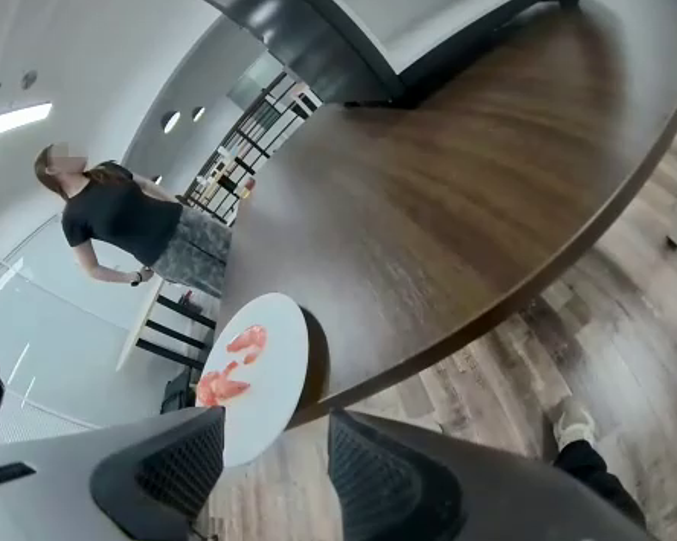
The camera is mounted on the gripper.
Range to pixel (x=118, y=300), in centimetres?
187.9
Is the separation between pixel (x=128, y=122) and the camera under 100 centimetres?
No.
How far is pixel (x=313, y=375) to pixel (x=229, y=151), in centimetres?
323.0
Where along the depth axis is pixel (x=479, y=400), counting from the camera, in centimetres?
65.1
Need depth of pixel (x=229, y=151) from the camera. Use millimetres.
2604
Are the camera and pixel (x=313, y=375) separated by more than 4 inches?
Yes.
